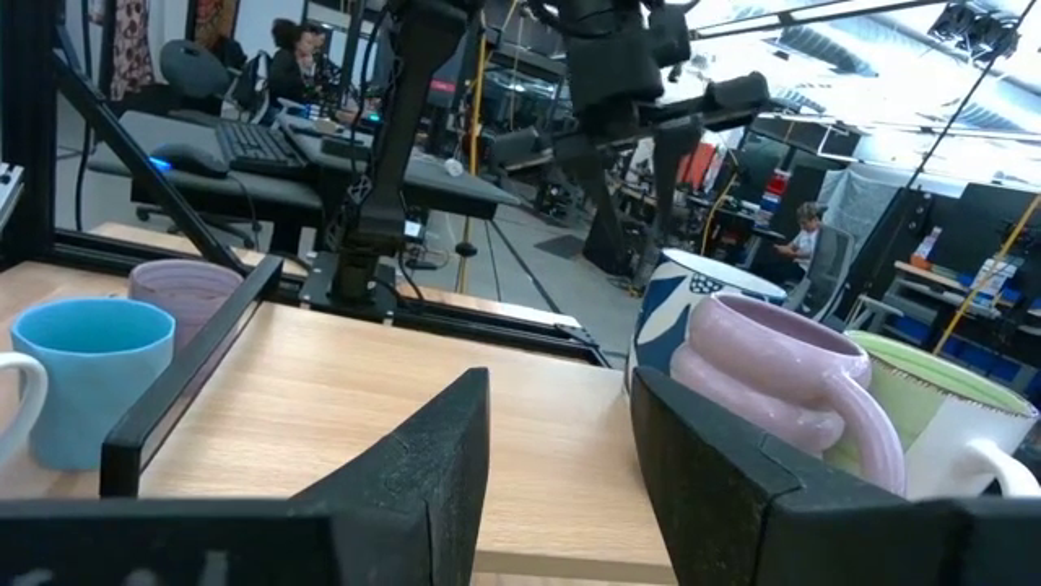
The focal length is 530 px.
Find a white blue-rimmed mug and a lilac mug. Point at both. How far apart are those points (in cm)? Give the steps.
White blue-rimmed mug: at (688, 277), depth ≈ 31.1 cm
Lilac mug: at (760, 358), depth ≈ 23.3 cm
Gap in the image plane ≈ 3.9 cm
Depth gap = 31.1 - 23.3 = 7.8 cm
Straight-line distance = √(gap in the image plane² + depth gap²) = √(3.9² + 7.8²) = 8.7 cm
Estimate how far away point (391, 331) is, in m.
0.375
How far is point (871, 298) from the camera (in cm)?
325.1
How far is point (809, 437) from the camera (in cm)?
22.8
